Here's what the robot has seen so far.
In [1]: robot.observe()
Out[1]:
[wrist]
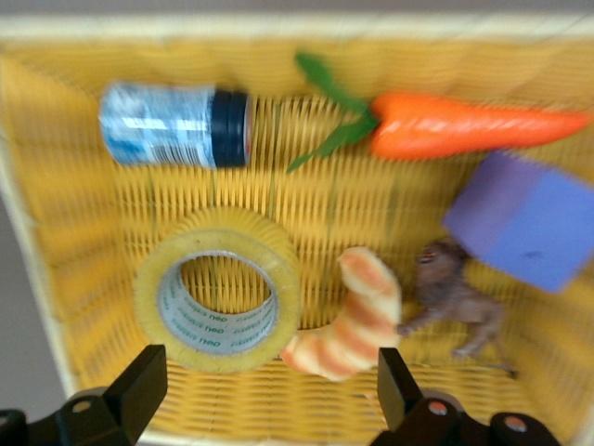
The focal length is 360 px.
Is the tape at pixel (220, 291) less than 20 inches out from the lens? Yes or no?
yes

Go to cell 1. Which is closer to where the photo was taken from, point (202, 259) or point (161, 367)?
point (161, 367)

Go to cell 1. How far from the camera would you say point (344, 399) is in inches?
approx. 11.4 inches

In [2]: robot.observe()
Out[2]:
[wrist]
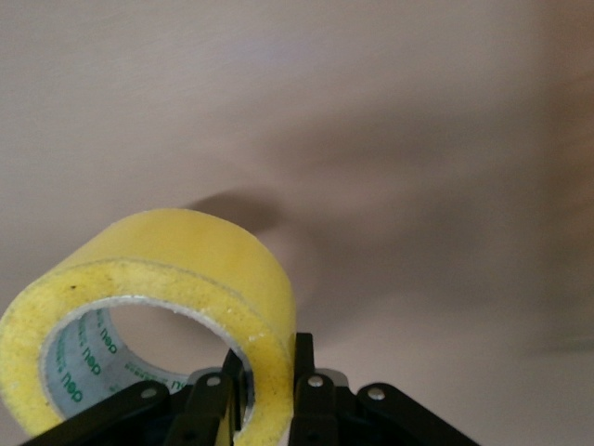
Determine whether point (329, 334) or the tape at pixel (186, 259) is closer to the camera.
the tape at pixel (186, 259)

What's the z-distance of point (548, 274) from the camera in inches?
approx. 9.3 inches

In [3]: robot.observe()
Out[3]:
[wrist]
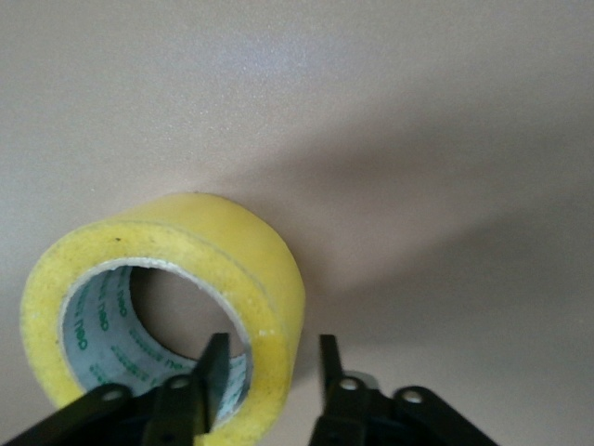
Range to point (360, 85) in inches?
approx. 6.1 inches

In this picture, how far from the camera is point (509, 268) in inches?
approx. 6.5 inches

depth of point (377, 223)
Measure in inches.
approx. 6.6 inches

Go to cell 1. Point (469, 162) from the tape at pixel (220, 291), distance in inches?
approx. 8.3 inches

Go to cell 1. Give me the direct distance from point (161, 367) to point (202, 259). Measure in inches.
approx. 5.5 inches

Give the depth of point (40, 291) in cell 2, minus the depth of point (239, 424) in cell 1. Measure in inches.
-6.4 inches

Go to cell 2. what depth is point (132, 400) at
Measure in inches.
approx. 4.2 inches

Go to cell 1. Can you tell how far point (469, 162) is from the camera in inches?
approx. 9.9 inches

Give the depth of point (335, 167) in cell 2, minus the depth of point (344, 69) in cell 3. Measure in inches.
2.4 inches

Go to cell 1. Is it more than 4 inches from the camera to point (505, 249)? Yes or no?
yes

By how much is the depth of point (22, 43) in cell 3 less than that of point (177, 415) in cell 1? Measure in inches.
3.9 inches

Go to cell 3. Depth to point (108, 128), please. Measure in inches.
approx. 6.9 inches

